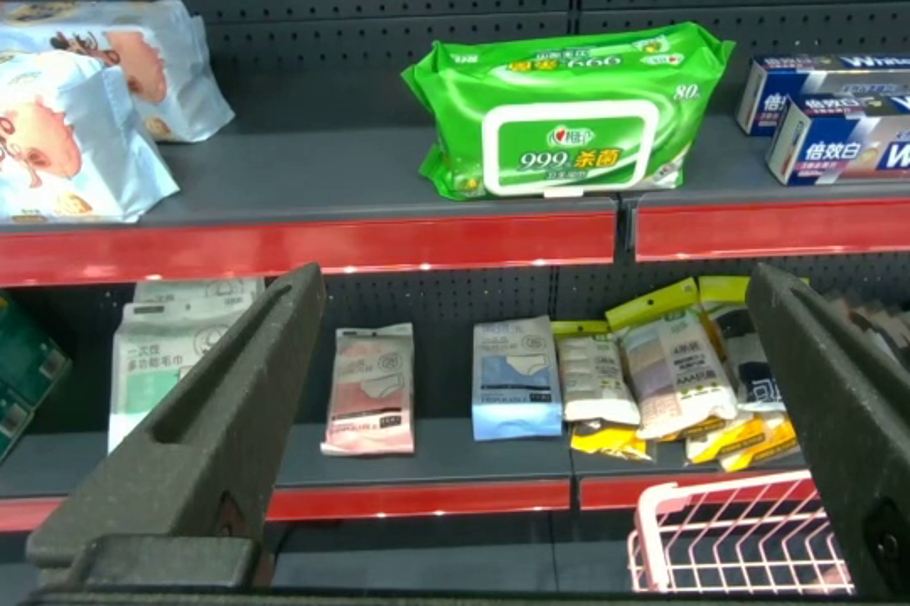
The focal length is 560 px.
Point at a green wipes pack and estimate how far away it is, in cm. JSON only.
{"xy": [568, 111], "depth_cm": 33.8}
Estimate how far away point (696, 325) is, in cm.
74.0
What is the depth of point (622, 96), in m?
0.34
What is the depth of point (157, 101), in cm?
45.6
